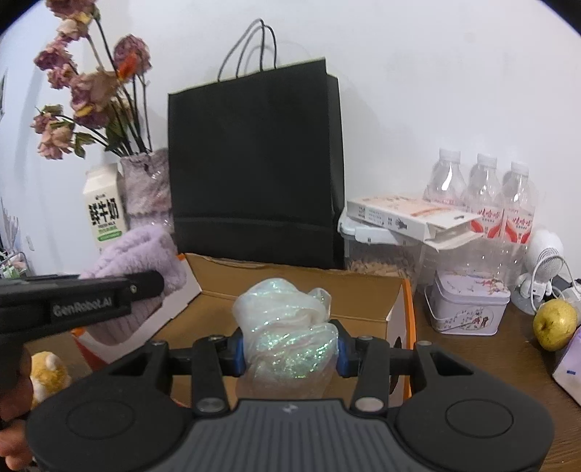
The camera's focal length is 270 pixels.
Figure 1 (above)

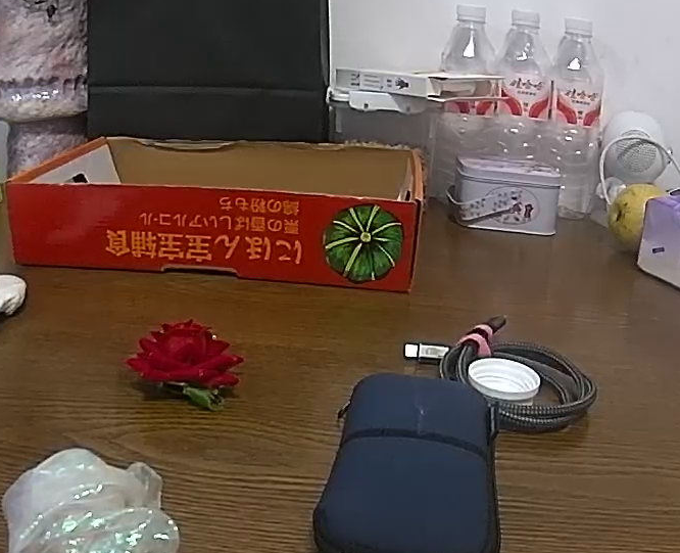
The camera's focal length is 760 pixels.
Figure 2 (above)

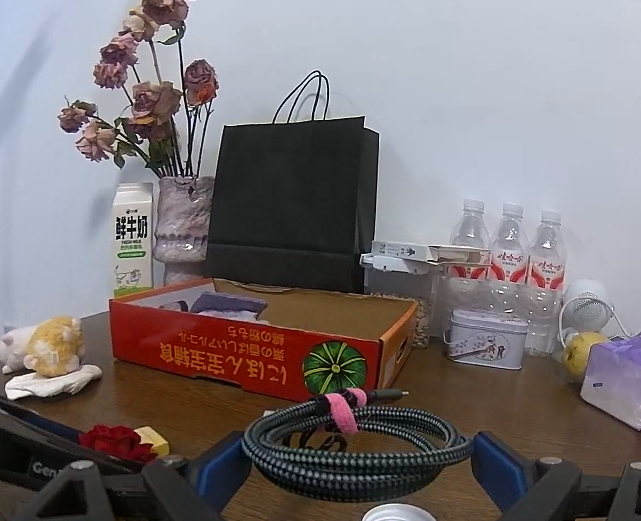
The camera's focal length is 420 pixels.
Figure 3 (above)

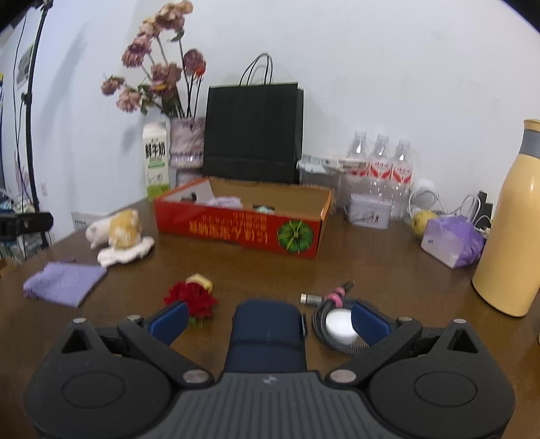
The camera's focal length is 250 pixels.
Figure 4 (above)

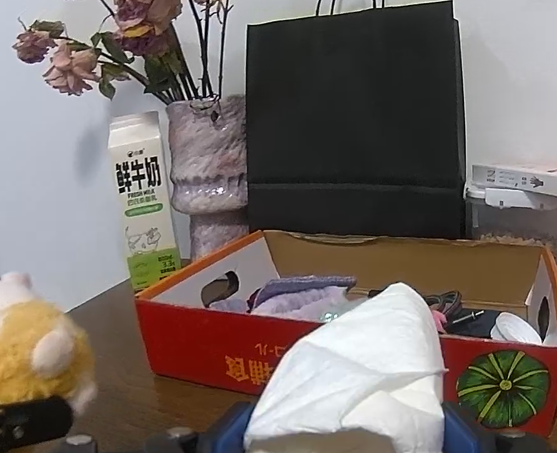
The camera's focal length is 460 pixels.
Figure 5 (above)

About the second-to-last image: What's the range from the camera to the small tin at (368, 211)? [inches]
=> Roughly 21.8 inches.
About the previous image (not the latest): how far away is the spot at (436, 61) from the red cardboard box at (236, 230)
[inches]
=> Straight line: 27.9 inches.
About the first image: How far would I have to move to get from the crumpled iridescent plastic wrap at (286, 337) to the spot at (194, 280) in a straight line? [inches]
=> Roughly 13.4 inches.
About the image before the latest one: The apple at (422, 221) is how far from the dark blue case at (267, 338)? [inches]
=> My estimate is 17.8 inches.
